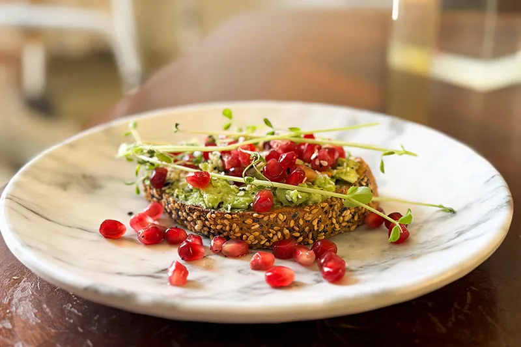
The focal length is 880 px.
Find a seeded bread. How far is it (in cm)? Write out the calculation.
Location: (272, 219)
Edges: (149, 200), (376, 206)
Size in the image = √((376 − 149)² + (206 − 200)²) = 227 px
Actual size ≈ 11.5 cm
Distance from the camera = focal length × actual size ÷ size in the image = 880 × 11.5 ÷ 227 = 44.6 cm
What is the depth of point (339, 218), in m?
0.450
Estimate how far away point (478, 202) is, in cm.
44.5
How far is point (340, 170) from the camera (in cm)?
47.0
